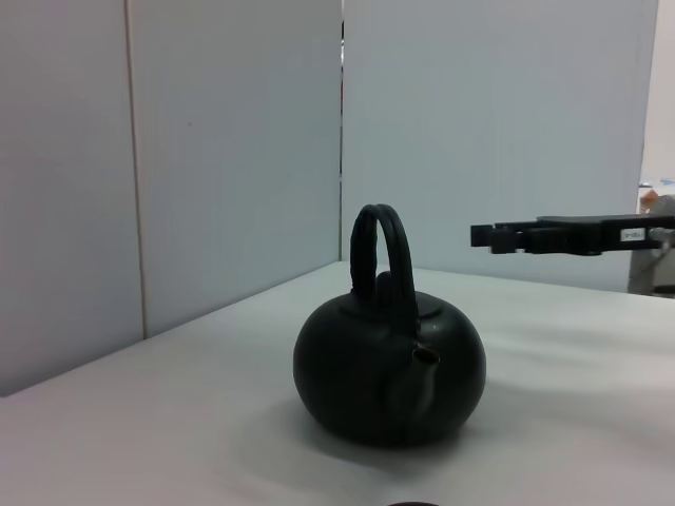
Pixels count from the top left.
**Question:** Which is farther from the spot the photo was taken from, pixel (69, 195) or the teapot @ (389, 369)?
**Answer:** It would be pixel (69, 195).

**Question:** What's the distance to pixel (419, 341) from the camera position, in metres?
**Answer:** Around 0.381 metres.

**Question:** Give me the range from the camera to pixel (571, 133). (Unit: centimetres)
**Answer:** 80.2 centimetres or so.

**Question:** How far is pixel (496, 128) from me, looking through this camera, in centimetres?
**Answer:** About 84.1 centimetres from the camera.

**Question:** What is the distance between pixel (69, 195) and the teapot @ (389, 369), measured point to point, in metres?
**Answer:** Close to 0.317 metres.

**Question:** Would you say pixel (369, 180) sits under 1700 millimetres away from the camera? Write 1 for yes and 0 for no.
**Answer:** 1

